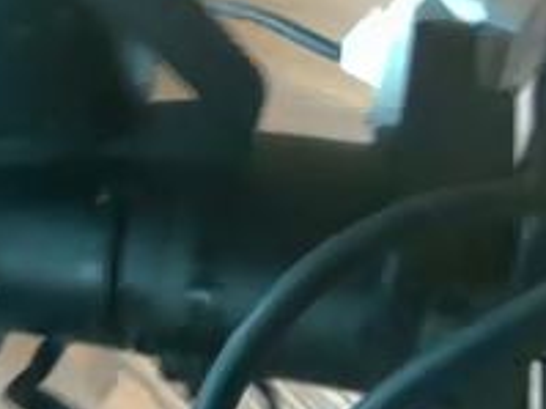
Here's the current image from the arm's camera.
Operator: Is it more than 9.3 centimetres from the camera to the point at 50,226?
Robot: Yep.
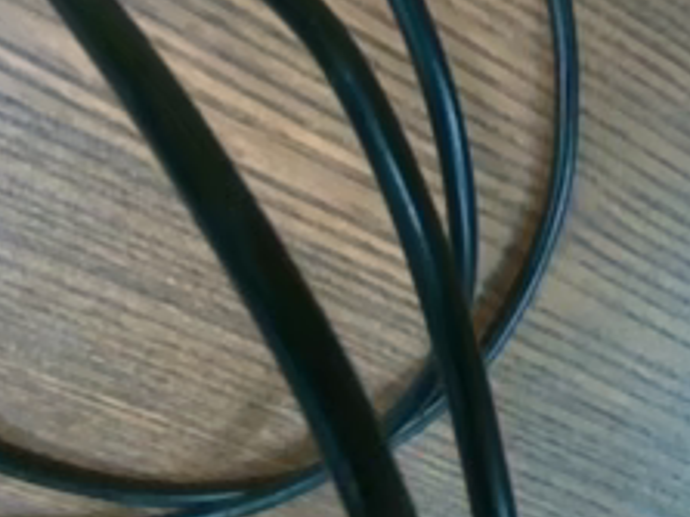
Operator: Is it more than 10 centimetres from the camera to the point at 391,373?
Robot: Yep.
